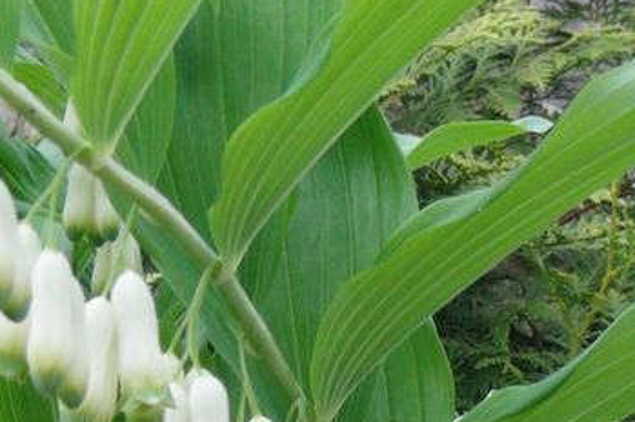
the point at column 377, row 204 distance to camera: 412 millimetres.
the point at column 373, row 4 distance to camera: 354 millimetres.
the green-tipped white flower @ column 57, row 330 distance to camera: 338 millimetres.
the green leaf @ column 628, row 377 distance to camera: 382 millimetres.
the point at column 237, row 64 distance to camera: 395 millimetres.
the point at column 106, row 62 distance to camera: 347 millimetres.
